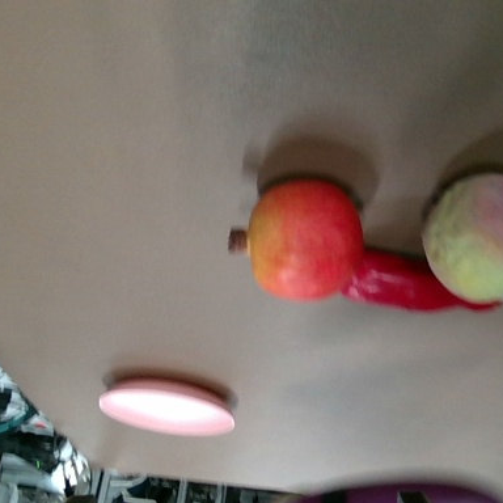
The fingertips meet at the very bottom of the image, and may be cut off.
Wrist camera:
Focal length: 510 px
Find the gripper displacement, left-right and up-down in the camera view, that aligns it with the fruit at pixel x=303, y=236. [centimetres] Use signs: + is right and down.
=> [+2.5, -9.1]
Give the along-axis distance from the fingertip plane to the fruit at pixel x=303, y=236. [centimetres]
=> 15.0
